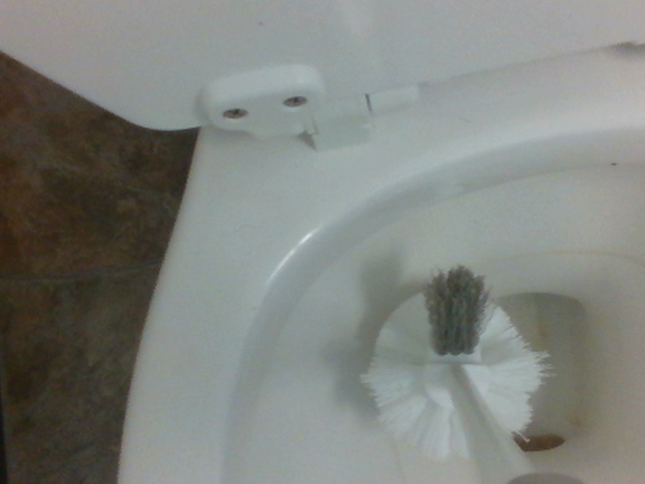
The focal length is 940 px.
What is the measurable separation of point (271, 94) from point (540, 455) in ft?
1.099

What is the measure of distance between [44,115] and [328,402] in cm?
44.7

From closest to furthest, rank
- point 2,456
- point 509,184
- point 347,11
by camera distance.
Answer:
point 347,11
point 509,184
point 2,456

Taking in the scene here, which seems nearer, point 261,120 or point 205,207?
point 261,120

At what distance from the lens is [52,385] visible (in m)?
0.721

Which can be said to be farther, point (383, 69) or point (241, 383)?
point (241, 383)

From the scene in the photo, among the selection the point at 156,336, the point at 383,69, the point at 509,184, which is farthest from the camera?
the point at 509,184

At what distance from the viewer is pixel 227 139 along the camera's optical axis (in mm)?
348

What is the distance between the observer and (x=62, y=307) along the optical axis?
0.736 metres

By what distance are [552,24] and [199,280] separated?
0.488 ft

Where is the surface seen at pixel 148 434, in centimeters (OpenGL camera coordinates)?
(-6.0, -6.7, -32.7)

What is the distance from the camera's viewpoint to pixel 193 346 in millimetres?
333

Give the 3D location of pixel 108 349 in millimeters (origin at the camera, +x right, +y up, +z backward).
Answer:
(-165, -83, -728)

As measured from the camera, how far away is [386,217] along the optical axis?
36.4cm

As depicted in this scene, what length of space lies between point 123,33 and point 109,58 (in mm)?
12

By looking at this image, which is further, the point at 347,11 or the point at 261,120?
the point at 261,120

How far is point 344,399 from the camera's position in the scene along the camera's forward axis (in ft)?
1.459

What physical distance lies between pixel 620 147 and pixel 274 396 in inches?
6.51

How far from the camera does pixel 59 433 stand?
0.712 metres

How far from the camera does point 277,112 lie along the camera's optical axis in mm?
299

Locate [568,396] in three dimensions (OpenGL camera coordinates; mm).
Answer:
(148, -93, -569)

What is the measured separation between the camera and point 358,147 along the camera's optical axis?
1.126ft

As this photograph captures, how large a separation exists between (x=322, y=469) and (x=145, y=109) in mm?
201
